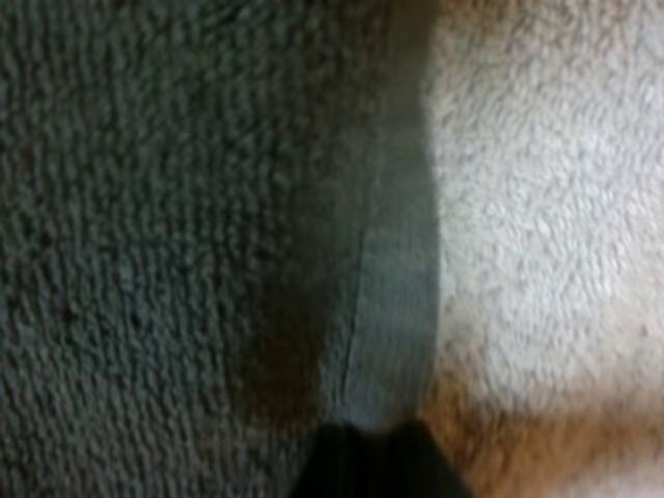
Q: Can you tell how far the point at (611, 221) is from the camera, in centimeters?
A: Its depth is about 10.7cm.
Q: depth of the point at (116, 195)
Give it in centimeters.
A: 9.2cm, roughly.
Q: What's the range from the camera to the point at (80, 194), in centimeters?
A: That's 9.1cm.
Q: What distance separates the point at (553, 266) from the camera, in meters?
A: I'd say 0.108m.
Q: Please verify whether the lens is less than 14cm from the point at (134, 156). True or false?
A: true
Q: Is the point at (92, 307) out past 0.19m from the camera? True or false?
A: false
